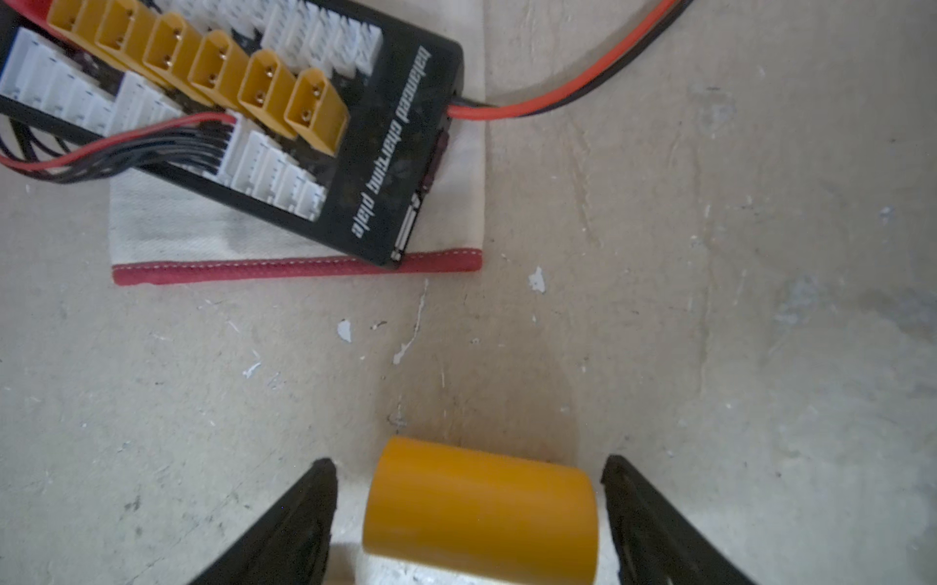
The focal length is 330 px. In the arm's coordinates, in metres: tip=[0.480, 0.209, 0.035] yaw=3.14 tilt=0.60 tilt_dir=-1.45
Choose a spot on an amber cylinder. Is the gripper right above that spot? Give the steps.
Amber cylinder: pixel (478, 511)
Going straight down, the gripper lands at: (464, 479)
Offset right in the picture ≈ 0.004 m
Offset up in the picture ≈ -0.007 m
Picture right, in the arm's axes = (cos(yaw), sin(yaw)) = (cos(3.14), sin(3.14)) = (-1.000, 0.002)
Picture up, in the arm's axes = (-sin(yaw), cos(yaw)) = (-0.002, -1.000)
Move = offset right × picture right + offset up × picture up = 0.004 × (-1.000, 0.002) + (-0.007) × (-0.002, -1.000) = (-0.004, 0.007) m
Target = tip + move = (0.480, 0.209) + (-0.004, 0.007) = (0.476, 0.216) m
Length of the move = √((-0.004)² + 0.007²) = 0.008 m
Lined up (within 0.02 m)? 0.008 < 0.02, so yes
